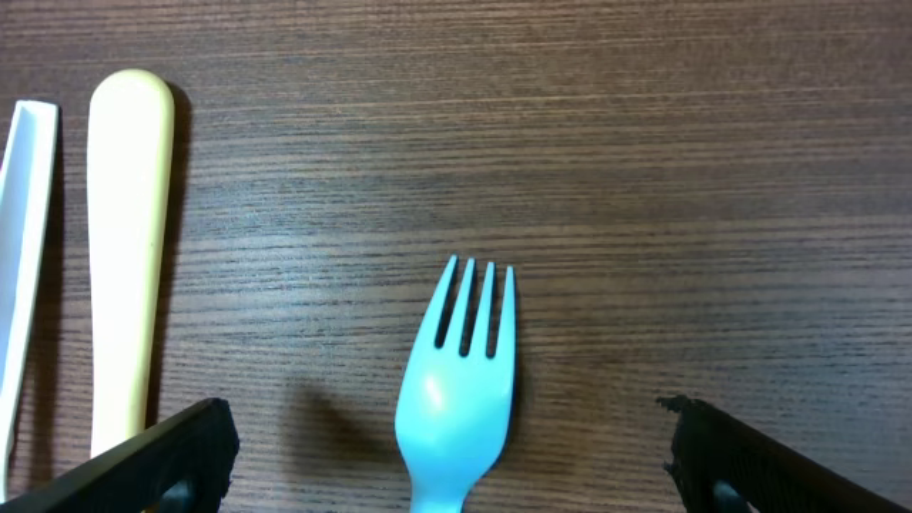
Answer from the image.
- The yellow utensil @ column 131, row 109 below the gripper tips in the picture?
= nope
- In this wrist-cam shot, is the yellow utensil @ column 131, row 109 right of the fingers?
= nope
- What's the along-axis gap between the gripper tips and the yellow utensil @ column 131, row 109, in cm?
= 6
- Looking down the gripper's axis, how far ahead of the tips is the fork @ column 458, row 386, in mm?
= 14
